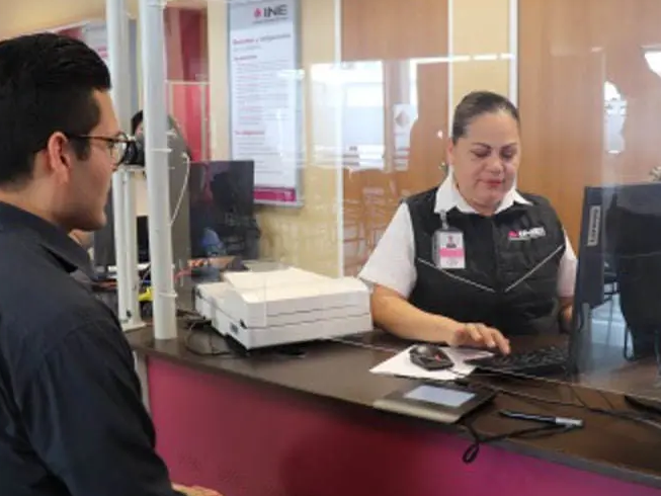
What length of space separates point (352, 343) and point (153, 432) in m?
0.93

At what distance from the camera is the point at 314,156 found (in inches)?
116

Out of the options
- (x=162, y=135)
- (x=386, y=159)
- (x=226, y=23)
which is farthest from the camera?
(x=226, y=23)

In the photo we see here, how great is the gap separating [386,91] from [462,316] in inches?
43.5

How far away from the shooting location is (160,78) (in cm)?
205

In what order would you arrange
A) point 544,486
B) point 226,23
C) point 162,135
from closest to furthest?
point 544,486
point 162,135
point 226,23

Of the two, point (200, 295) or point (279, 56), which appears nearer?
point (200, 295)

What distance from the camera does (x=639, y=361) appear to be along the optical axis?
59.4 inches

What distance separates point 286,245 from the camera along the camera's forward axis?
2.86 metres

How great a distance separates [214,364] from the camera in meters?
1.82

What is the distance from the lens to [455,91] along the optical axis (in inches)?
118

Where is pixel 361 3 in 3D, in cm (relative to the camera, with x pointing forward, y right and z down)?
(298, 12, -91)

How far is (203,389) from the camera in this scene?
6.22ft

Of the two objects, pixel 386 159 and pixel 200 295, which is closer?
pixel 200 295

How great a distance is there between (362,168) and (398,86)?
1.14 ft

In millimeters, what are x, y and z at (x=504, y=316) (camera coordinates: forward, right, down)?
(2128, 462, 181)

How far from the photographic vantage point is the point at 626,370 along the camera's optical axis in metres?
1.53

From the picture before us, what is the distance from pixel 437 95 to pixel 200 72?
1003 mm

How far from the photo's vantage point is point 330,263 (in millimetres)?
2673

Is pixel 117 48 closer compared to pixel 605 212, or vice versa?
pixel 605 212

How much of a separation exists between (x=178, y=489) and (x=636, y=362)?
86cm

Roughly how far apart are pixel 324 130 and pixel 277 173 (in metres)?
0.26

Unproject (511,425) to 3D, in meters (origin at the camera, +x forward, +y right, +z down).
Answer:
(1.36, 0.31, 0.30)
